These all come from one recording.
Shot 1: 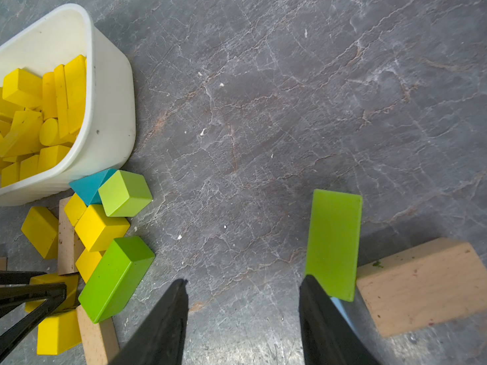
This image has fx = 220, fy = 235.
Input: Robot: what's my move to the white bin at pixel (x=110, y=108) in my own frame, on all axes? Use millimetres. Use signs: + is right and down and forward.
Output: -122, -43, +144
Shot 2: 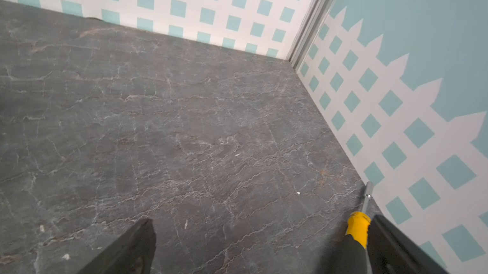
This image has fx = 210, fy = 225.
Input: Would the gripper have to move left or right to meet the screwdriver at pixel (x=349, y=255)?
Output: right
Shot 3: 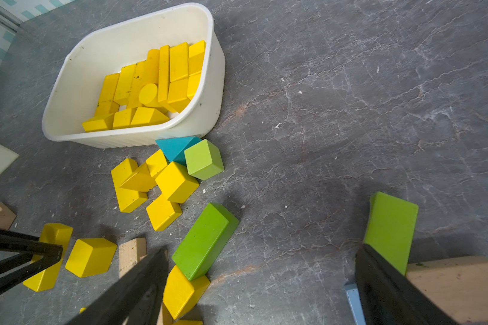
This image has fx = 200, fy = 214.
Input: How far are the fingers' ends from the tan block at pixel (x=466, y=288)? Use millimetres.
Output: 143
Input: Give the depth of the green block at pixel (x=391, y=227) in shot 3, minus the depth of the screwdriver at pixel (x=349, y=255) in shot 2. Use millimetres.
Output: -64
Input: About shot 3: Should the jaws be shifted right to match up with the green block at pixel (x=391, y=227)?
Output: yes
